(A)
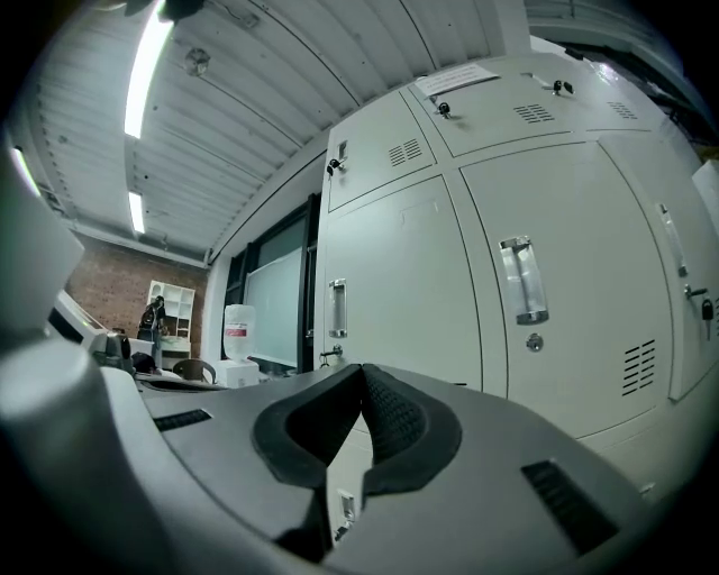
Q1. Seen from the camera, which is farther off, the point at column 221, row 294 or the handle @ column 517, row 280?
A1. The point at column 221, row 294.

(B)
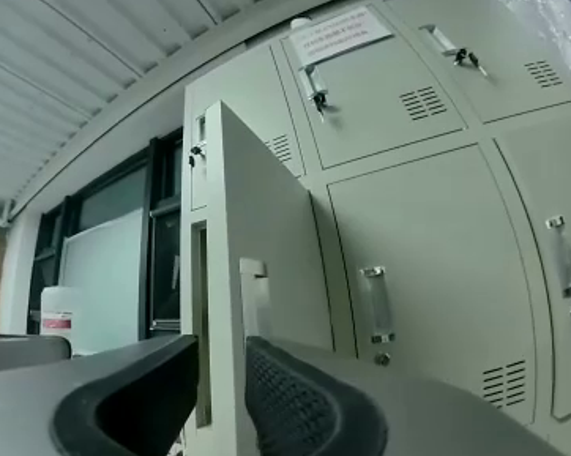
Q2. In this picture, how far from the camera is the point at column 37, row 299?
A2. Somewhere near 2070 millimetres.

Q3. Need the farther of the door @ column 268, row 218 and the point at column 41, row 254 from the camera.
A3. The point at column 41, row 254, it's more distant.

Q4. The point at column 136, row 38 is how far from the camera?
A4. The depth is 1155 millimetres.

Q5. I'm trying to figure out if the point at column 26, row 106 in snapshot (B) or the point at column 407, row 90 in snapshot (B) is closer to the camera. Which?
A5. The point at column 407, row 90 in snapshot (B) is the nearer one.

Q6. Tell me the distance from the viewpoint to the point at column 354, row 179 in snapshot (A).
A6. It's 366 millimetres away.

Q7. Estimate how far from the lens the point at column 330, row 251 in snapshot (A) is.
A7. The point at column 330, row 251 in snapshot (A) sits about 356 millimetres away.

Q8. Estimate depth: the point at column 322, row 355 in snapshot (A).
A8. Its depth is about 294 millimetres.

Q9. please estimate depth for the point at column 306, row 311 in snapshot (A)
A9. Around 1432 millimetres.

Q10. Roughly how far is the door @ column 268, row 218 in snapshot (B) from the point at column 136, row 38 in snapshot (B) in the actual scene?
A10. I'd say 1859 millimetres.

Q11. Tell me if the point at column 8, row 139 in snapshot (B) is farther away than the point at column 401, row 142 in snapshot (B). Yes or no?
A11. yes

